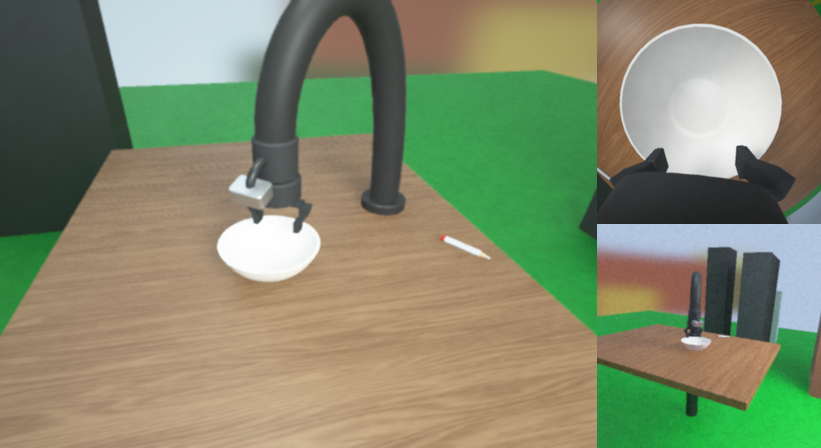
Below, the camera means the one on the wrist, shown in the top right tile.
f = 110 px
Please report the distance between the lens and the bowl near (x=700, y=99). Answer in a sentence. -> That's 12.7 cm.
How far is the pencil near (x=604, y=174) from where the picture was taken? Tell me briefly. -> 16.4 cm or so.
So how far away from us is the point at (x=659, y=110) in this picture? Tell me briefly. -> About 12.3 cm from the camera.
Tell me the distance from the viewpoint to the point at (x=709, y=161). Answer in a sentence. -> I'd say 12.4 cm.
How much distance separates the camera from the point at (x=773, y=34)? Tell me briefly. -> Roughly 10.9 cm from the viewpoint.
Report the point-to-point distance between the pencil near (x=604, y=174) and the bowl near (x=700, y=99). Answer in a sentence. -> That's roughly 33.1 cm.
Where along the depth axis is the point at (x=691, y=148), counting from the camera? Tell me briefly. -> 13.3 cm from the camera.
